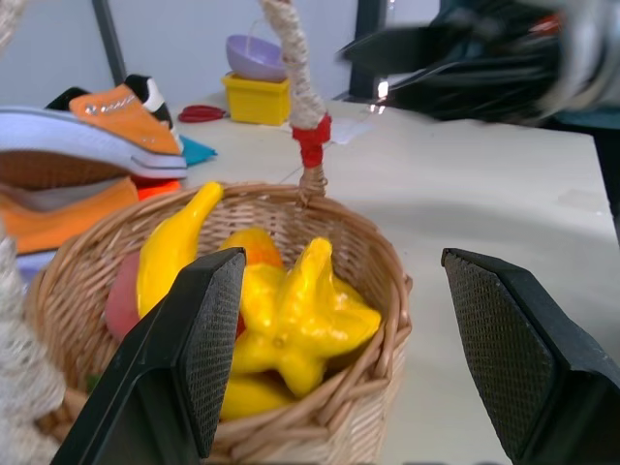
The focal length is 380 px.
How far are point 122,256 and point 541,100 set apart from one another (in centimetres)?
26.5

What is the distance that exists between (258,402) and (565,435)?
0.147 meters

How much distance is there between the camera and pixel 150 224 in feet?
0.868

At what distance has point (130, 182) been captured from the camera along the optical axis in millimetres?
371

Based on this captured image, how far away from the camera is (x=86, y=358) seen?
0.229m

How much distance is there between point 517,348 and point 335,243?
0.200m

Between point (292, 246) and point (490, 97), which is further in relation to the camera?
point (292, 246)

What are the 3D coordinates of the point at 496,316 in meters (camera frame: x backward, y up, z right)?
(-0.076, -0.016, 0.037)

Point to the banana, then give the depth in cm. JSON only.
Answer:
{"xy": [172, 251], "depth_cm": 21.2}

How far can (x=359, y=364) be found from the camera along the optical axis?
15.5cm

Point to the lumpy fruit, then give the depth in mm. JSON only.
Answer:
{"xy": [302, 324], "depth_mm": 173}

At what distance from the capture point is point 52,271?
0.653 ft

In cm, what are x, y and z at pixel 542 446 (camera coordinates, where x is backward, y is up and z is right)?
(-6.5, -3.6, 4.0)

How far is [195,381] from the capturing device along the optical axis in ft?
0.215

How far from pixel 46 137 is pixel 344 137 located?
0.472m

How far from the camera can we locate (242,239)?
9.98 inches

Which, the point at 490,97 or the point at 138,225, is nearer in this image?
the point at 490,97

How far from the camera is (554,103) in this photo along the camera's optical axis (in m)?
0.200
